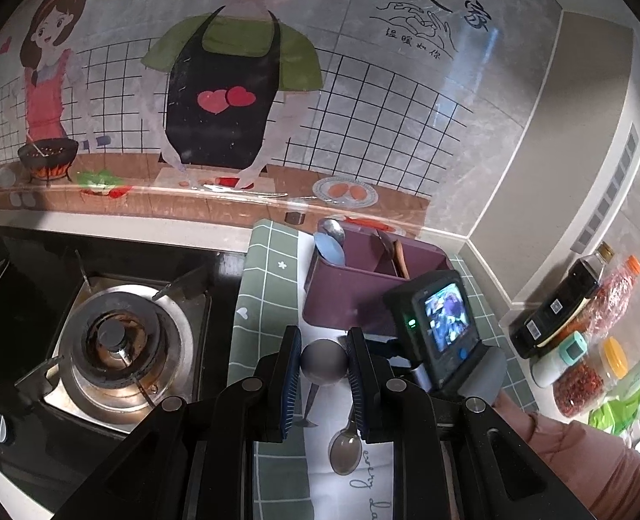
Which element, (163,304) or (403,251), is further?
(403,251)

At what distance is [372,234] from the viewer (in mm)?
338

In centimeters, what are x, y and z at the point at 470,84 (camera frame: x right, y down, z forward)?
(24.9, -29.2, 31.6)

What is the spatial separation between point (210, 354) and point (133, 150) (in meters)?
0.348

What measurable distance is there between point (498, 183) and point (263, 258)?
491 mm

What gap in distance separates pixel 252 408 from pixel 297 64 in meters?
0.386

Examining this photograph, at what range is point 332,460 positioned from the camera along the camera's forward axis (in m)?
0.208

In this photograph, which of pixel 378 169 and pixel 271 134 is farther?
pixel 378 169

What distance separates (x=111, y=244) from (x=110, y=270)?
68mm

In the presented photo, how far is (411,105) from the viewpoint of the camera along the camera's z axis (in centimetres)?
34.6

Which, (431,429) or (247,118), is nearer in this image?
(431,429)

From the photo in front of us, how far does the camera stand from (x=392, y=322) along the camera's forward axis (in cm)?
33.2

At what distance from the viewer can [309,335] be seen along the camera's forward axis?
322 mm

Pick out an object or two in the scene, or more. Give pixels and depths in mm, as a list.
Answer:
- purple utensil caddy (347, 291): 294 mm
- green-checked mat (269, 282): 355 mm
- kitchen counter (515, 317): 418 mm
- metal spoon (345, 446): 221 mm
- gas hob (113, 351): 196 mm

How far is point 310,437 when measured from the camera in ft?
0.738

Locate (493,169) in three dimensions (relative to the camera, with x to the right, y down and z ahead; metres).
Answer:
(0.350, -0.184, 0.430)

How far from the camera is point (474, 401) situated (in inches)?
2.50

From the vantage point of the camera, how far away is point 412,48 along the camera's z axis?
11.05 inches
